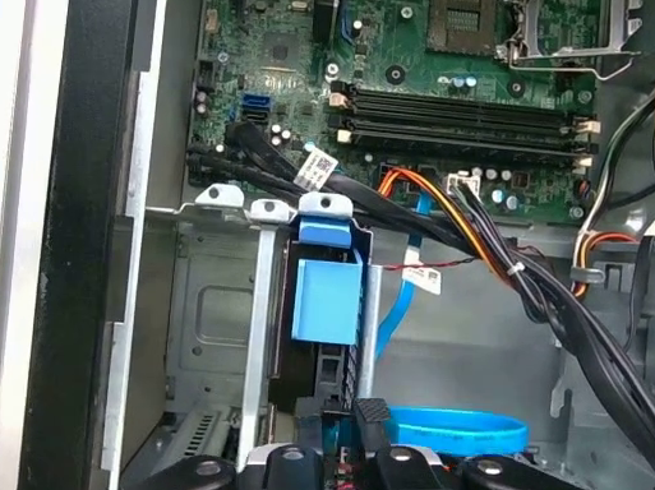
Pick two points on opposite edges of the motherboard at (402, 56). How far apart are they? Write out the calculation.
Real size ≈ 23.0 cm
Endpoints: (200, 39), (591, 72)
Size in the image = √((591 - 200)² + (72 - 39)²) = 392 px
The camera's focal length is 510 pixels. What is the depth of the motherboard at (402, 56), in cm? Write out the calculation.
Depth = focal length · real size / size in the image = 510 · 23.0 / 392 = 29.9 cm
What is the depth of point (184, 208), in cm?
16.7
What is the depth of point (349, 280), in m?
0.163
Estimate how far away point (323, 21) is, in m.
0.257
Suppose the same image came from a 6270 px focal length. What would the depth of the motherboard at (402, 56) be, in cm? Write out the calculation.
Depth = focal length · real size / size in the image = 6270 · 23.0 / 392 = 367.9 cm
